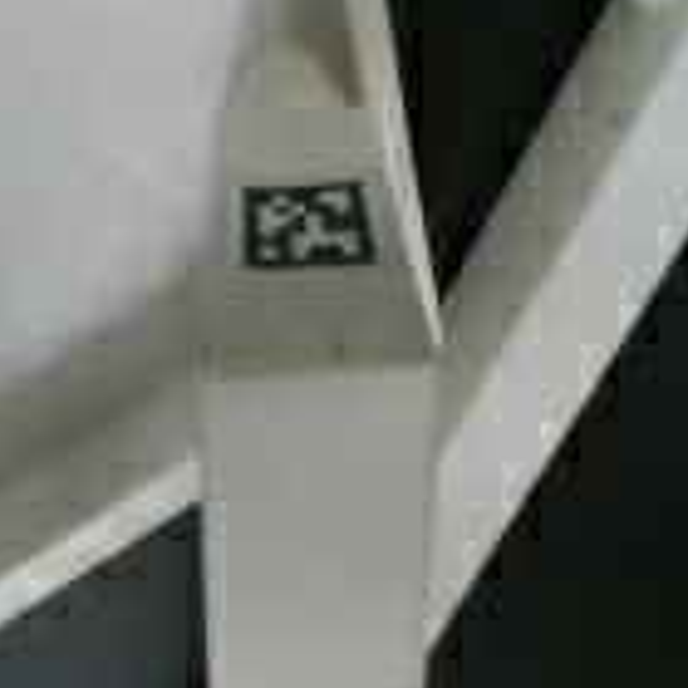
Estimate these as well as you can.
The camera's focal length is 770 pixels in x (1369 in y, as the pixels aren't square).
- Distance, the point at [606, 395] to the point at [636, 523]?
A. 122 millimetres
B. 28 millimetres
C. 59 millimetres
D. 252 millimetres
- B.
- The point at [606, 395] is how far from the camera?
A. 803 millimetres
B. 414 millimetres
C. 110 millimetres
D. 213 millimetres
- D.
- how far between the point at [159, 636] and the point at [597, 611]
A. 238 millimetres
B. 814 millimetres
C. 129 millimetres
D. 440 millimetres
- C.
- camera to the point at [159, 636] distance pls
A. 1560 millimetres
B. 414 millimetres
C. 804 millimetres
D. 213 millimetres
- D.
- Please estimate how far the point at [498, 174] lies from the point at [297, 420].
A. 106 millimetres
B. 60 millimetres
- A.
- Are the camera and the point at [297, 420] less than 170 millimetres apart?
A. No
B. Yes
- B.
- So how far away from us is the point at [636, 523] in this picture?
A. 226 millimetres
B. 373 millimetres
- A.
